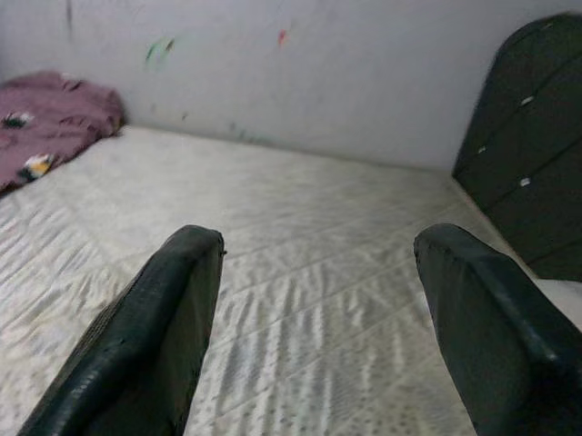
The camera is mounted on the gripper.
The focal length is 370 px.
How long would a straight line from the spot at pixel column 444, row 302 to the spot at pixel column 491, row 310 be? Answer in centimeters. 2.1 centimeters
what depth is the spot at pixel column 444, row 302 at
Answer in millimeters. 89 millimeters
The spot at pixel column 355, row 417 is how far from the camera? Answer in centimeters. 51.0 centimeters
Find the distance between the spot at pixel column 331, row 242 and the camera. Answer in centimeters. 87.9 centimeters
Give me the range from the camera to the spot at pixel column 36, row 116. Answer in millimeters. 1182 millimeters
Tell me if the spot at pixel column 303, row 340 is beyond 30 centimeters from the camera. yes
